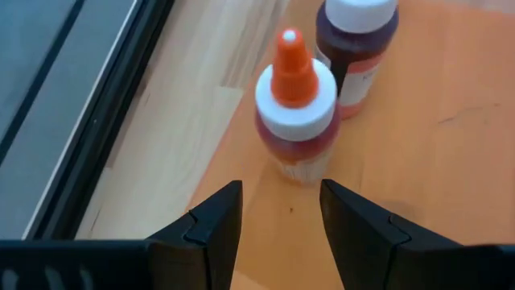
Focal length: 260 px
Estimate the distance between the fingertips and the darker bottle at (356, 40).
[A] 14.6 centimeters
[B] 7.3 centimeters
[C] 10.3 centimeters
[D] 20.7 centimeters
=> [B] 7.3 centimeters
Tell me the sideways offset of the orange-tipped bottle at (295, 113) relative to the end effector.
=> 0.4 centimeters right.
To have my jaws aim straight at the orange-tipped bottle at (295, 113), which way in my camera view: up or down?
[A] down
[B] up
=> [B] up
